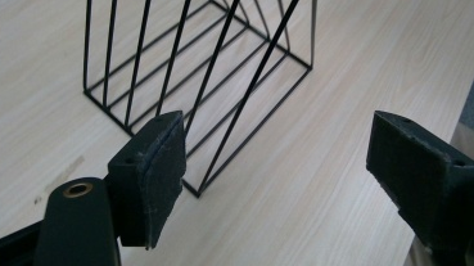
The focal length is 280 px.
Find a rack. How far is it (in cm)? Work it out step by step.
Position in the image: (231, 80)
Edges: (84, 70), (301, 80)
Size in pixels = √((301 - 84)² + (80 - 70)²) = 217 px
True size ≈ 24.1 cm
Distance = focal length · true size / size in pixels = 280 · 24.1 / 217 = 31.1 cm
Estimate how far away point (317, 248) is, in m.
0.247
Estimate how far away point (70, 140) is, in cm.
26.5
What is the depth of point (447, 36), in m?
0.384
